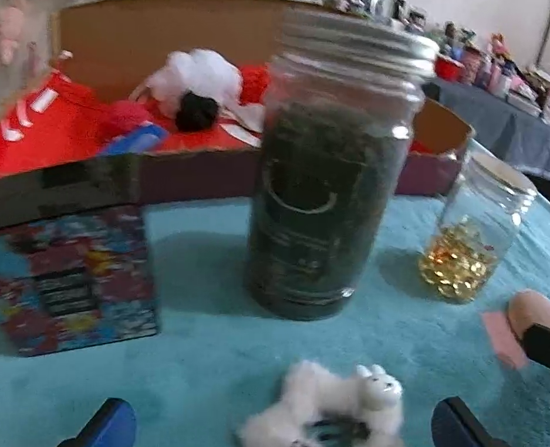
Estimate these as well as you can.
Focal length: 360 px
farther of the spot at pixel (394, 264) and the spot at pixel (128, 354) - the spot at pixel (394, 264)
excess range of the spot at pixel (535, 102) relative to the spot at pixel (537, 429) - 101.4 cm
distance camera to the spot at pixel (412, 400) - 13.0 cm
